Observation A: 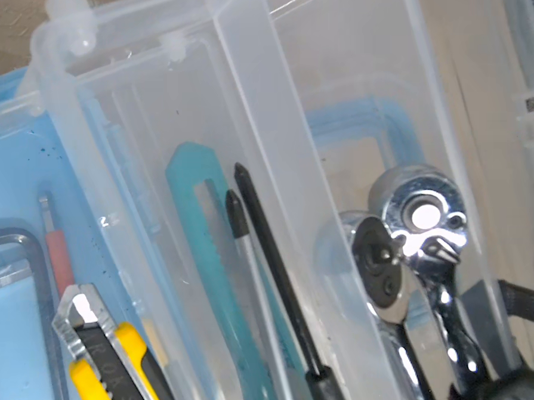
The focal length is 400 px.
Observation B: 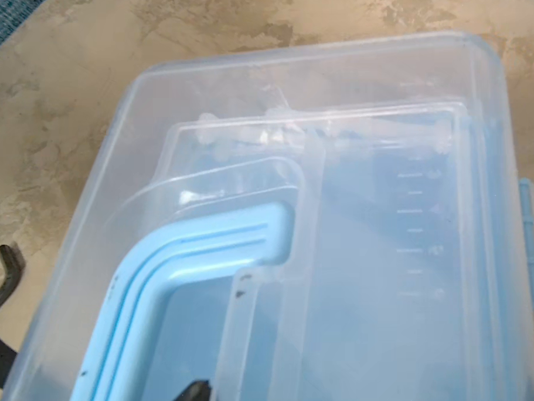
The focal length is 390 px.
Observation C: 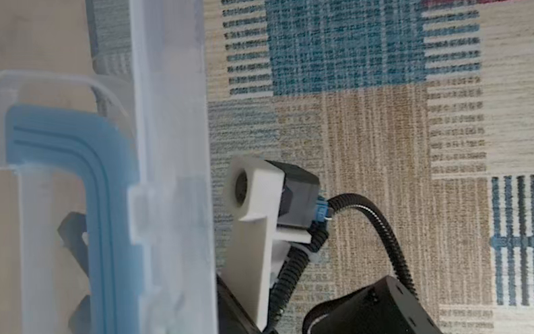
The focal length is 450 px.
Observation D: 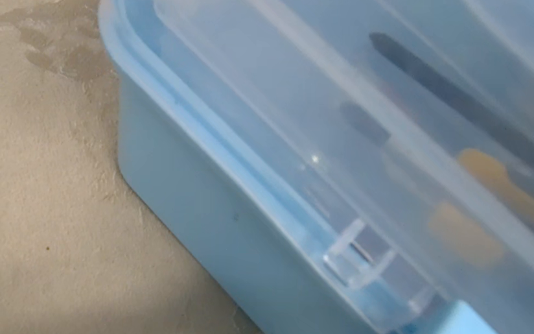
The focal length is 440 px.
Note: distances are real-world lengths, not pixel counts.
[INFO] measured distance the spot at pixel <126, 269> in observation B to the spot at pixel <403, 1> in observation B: 29 cm
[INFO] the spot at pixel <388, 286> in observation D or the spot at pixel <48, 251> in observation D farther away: the spot at pixel <48, 251> in observation D
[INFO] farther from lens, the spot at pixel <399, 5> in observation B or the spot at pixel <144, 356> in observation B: the spot at pixel <399, 5> in observation B
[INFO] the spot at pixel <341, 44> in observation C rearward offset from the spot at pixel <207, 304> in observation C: 55 cm
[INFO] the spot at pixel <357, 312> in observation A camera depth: 13 cm
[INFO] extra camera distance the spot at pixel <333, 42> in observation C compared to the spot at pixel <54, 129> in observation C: 54 cm
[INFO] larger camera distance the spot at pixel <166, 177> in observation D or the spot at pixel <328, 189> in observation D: the spot at pixel <166, 177> in observation D
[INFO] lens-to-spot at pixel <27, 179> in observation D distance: 16 cm
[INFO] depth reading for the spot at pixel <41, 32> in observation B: 59 cm
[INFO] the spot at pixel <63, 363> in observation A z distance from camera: 21 cm
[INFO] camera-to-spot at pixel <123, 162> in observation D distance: 15 cm
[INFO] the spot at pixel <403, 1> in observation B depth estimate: 31 cm
